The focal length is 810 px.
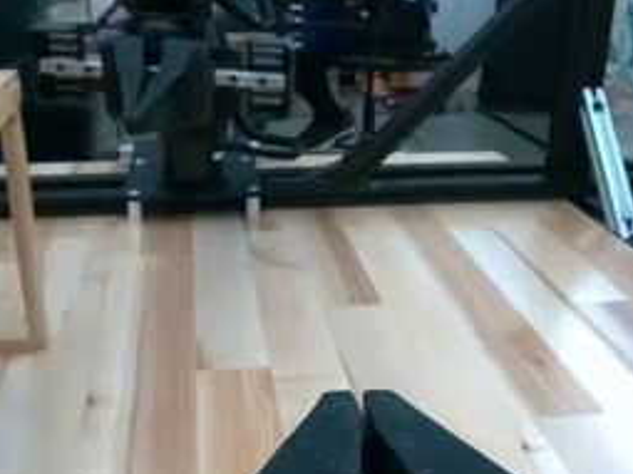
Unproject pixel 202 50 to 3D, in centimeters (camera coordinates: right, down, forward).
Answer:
(-7.9, -12.7, 55.7)

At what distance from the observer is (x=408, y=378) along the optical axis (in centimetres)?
49.3

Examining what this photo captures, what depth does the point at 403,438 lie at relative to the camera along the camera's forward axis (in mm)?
87

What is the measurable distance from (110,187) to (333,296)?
30.9 cm

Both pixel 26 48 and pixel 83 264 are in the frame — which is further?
pixel 83 264

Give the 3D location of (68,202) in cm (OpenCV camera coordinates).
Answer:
(-24.1, -3.3, 77.0)

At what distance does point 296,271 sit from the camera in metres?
0.650

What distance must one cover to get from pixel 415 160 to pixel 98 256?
0.384 m

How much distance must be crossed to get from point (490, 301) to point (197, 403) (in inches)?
9.85

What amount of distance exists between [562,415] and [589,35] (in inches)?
18.04

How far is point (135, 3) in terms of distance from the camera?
0.565 metres

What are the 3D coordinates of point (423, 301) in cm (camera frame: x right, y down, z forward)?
(7.8, 4.9, 59.8)

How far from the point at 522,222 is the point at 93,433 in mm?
492

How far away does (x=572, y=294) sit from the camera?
62.1 centimetres

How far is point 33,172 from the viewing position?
0.857 m

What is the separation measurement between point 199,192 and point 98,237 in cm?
10.8

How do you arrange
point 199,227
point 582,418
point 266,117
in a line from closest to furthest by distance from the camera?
point 582,418
point 266,117
point 199,227

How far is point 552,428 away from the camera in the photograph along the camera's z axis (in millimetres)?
443

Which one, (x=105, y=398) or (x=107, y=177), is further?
(x=107, y=177)

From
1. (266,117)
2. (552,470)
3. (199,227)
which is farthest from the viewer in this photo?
(199,227)

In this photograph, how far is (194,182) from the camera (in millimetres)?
776

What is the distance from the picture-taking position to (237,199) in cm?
77.1

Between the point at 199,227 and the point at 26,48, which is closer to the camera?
the point at 26,48
